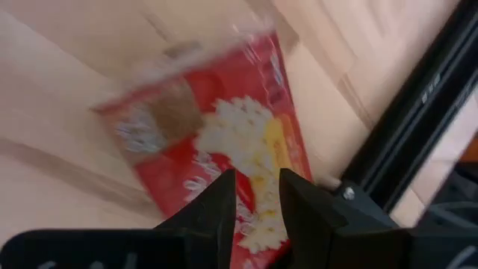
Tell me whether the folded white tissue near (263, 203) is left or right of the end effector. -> I can't tell, because I don't see any folded white tissue.
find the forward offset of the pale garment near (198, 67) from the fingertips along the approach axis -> I can't see the pale garment here.
